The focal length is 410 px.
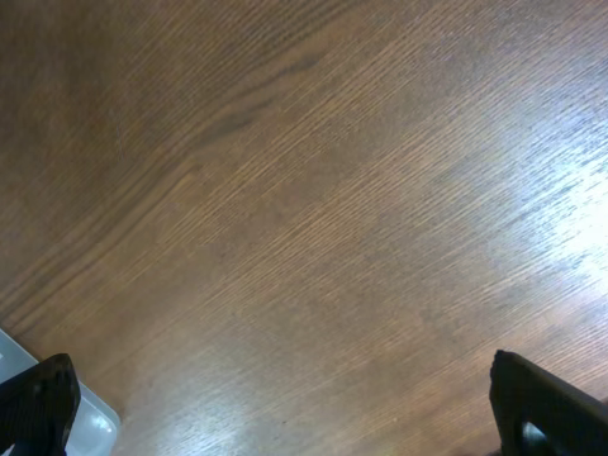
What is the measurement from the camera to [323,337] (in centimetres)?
30.0

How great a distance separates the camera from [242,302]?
29.4 centimetres

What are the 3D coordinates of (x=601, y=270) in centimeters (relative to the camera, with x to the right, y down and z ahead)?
(18.8, 2.7, 27.3)

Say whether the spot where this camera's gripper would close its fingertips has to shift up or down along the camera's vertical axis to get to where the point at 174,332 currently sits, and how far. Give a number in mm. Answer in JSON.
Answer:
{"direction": "down", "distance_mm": 45}

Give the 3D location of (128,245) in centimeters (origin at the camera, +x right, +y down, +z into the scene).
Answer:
(-12.4, 1.2, 28.2)

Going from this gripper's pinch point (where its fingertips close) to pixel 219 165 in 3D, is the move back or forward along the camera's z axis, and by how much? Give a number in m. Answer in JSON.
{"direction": "forward", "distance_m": 0.165}

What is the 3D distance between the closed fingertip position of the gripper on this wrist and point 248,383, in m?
0.243

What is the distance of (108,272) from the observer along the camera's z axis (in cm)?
29.1

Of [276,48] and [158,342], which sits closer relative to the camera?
[276,48]

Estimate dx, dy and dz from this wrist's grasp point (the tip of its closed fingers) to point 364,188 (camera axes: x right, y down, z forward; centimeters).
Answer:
(4.4, -5.9, 16.6)

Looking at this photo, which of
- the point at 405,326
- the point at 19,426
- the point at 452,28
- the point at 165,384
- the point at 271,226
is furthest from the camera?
the point at 165,384

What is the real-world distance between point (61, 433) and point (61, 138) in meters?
0.225

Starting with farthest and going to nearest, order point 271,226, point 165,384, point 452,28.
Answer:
point 165,384
point 271,226
point 452,28

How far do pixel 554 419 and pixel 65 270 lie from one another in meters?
0.311

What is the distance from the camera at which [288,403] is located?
32.3cm

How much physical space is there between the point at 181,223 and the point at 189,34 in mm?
118

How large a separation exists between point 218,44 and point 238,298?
16.7 cm

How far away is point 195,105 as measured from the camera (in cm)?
24.7

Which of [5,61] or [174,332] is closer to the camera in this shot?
[5,61]

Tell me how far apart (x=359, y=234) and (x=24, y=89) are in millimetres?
234

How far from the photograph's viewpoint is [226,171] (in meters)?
0.261

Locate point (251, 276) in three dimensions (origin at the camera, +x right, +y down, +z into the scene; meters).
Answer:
(-0.037, 0.034, 0.286)

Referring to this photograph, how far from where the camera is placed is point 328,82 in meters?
0.240

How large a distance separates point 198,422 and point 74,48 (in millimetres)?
293

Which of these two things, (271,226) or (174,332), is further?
(174,332)

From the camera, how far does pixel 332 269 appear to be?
0.921 feet

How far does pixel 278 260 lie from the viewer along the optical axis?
28.0 centimetres
